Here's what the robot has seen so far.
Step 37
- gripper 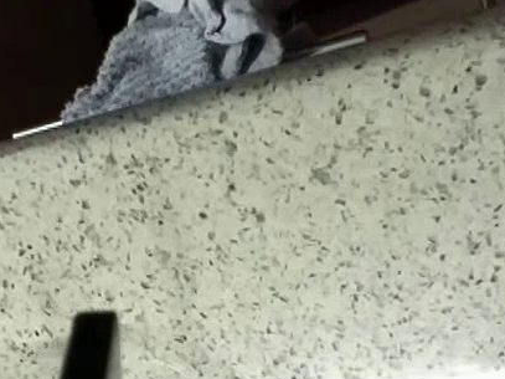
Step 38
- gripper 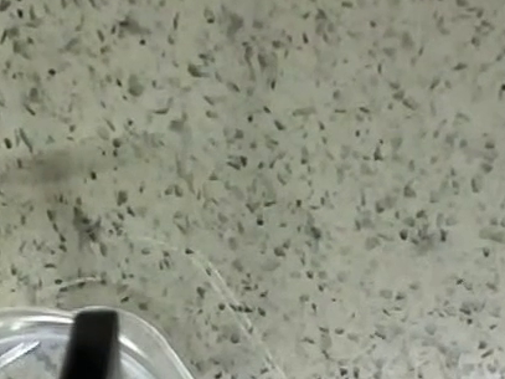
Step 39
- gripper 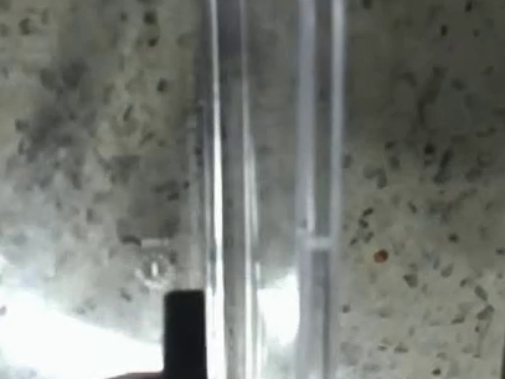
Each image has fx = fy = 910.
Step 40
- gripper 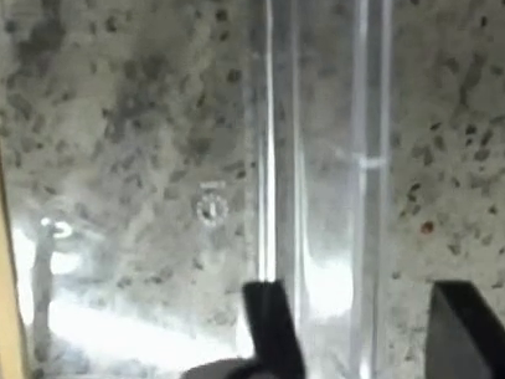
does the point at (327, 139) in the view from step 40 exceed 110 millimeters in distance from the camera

yep

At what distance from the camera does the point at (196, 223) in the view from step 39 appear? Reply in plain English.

Around 194 millimeters.

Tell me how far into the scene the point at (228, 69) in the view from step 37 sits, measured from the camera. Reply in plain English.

Close to 462 millimeters.

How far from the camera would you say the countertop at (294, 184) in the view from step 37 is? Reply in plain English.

The depth is 398 millimeters.

